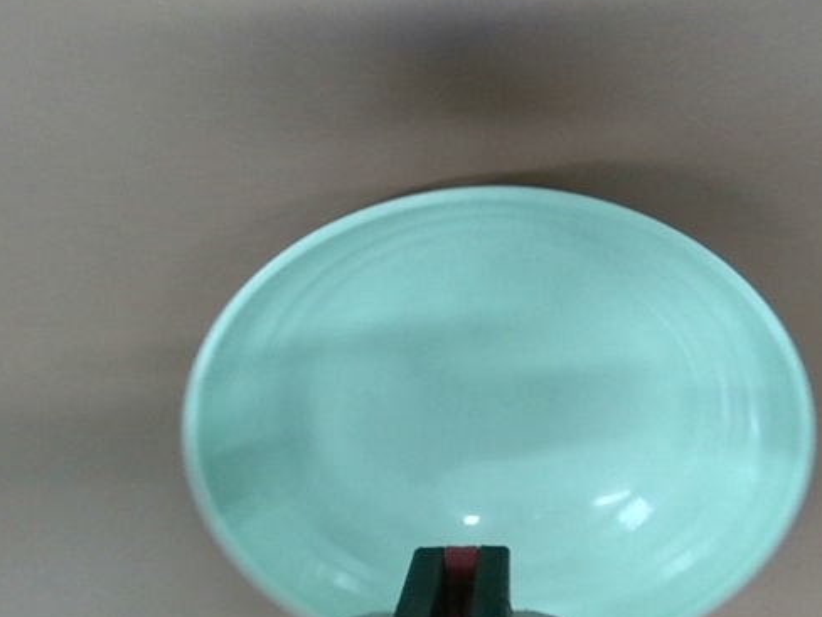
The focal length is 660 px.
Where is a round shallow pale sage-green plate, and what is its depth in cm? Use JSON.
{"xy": [531, 371], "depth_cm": 21.7}
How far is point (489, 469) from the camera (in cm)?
23.6
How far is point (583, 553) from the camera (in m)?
0.252
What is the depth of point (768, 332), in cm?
18.8
